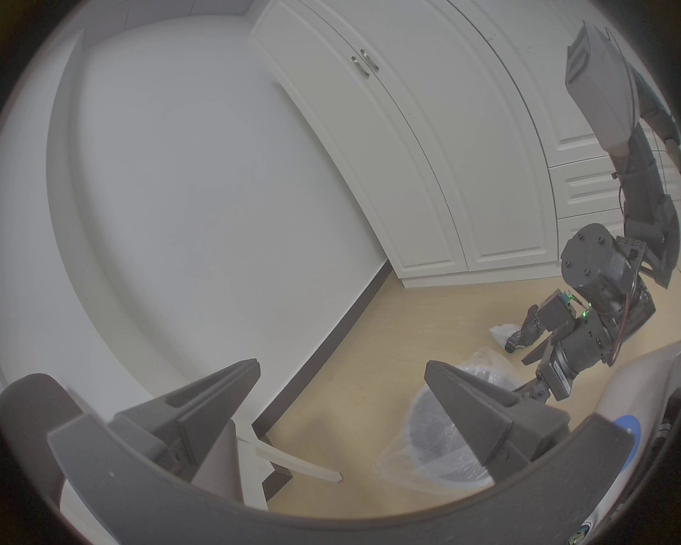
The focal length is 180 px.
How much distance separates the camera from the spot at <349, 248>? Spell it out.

one hundred ten centimetres

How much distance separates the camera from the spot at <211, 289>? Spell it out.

sixty-two centimetres

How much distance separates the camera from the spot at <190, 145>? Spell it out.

fifty-five centimetres

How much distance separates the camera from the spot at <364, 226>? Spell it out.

one hundred twenty-one centimetres

